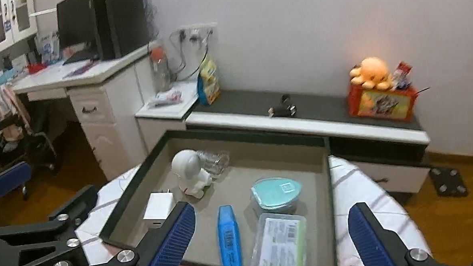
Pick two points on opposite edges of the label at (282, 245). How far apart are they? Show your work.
Actual size: about 4.0 cm
Edge pixels: (261, 244), (297, 247)
Size in pixels = sqrt((297 - 261)^2 + (247 - 244)^2) = 36 px
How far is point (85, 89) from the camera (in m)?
0.90
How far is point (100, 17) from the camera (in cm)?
89.2
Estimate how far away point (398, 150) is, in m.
1.05
